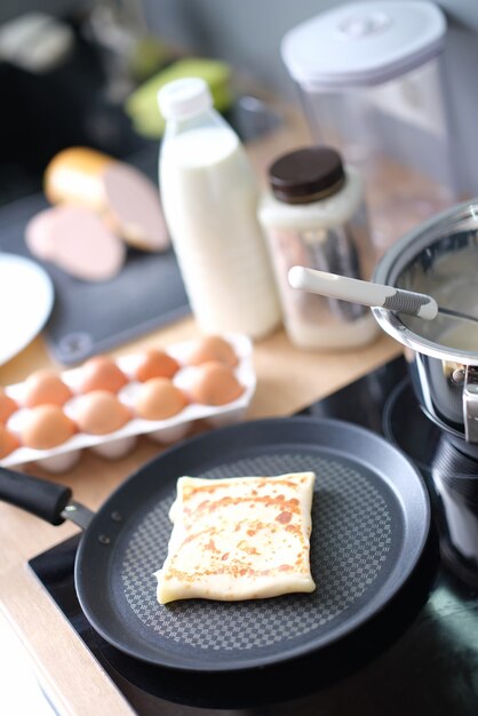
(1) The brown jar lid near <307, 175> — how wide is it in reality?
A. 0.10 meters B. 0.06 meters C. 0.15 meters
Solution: B. 0.06 meters
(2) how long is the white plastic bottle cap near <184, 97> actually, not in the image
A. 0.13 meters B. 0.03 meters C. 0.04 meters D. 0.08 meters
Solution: C. 0.04 meters
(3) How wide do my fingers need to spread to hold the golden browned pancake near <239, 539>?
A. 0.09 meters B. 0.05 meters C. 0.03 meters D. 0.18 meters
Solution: A. 0.09 meters
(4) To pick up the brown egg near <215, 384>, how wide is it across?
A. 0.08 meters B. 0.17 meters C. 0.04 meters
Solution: C. 0.04 meters
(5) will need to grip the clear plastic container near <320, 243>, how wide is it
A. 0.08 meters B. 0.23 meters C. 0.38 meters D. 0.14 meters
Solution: A. 0.08 meters
